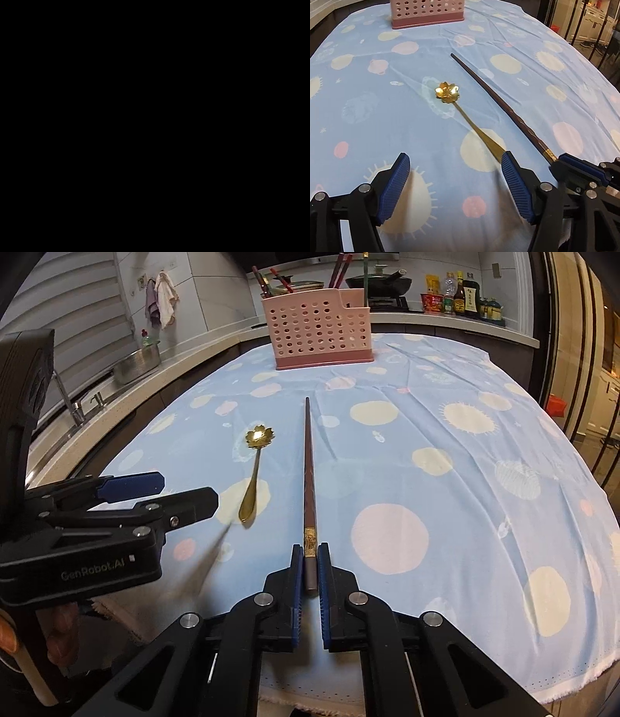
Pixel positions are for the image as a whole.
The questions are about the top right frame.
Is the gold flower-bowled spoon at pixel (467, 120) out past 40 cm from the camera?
no
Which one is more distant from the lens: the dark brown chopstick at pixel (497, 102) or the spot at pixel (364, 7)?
spot at pixel (364, 7)
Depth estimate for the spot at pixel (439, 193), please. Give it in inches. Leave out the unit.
5.1
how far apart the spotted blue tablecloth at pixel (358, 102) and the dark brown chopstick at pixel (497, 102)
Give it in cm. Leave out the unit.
17.2
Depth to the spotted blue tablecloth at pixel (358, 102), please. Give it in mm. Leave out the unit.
178
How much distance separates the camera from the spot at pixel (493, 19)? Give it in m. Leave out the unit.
0.389
